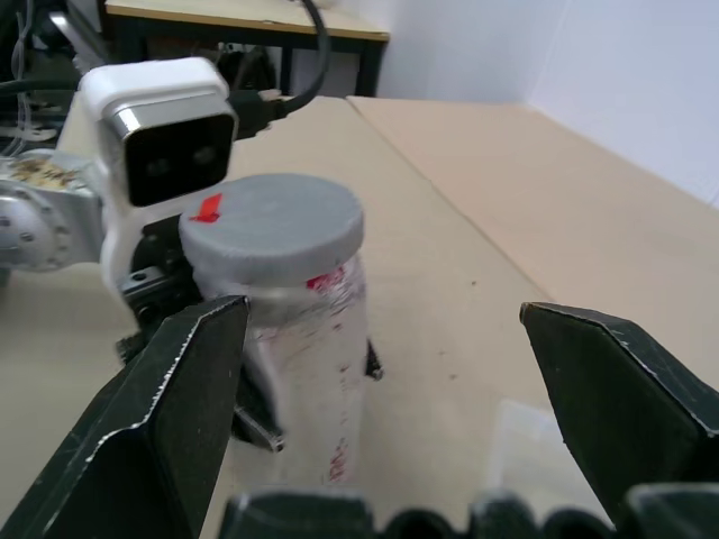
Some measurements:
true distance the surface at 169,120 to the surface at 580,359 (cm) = 13.3
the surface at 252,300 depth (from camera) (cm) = 11.5
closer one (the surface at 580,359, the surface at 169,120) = surface at 580,359
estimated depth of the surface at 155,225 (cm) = 17.3
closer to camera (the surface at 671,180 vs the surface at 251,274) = surface at 251,274
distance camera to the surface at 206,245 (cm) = 11.1
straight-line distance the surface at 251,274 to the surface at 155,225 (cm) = 8.3
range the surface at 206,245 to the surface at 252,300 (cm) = 1.8
